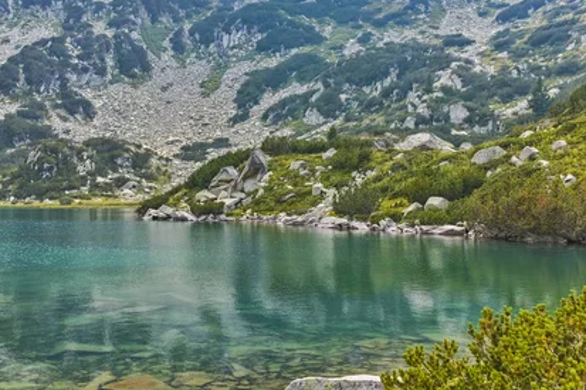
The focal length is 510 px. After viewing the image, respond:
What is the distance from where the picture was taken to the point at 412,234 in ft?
207

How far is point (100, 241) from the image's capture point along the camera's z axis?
57903mm

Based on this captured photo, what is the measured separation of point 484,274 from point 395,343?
1690 centimetres

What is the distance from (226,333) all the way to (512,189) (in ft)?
145

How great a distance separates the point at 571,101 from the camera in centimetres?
8089

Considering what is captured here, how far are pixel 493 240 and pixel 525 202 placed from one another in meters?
5.45

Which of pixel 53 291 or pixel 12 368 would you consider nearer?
pixel 12 368

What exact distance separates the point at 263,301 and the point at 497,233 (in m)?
36.5

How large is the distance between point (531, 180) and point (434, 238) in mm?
11846

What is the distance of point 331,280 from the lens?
34083 millimetres

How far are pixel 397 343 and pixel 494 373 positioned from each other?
12293 millimetres

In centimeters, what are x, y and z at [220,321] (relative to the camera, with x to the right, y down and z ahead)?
(-333, 575, 2383)

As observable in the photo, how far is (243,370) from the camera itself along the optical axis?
17047 millimetres

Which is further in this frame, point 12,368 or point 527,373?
point 12,368

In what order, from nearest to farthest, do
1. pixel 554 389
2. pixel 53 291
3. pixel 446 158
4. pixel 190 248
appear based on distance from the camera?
pixel 554 389
pixel 53 291
pixel 190 248
pixel 446 158

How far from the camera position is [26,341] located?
2039 cm

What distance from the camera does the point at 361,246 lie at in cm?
5244

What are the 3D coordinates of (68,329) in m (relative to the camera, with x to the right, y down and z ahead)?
(-9.64, 5.77, 22.13)

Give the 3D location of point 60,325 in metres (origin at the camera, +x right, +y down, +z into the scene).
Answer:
(-10.34, 5.78, 22.84)

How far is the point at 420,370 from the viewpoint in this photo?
896 centimetres

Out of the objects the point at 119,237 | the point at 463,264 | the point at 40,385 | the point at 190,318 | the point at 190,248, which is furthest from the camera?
the point at 119,237

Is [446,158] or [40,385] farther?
[446,158]

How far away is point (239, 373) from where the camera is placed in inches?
660
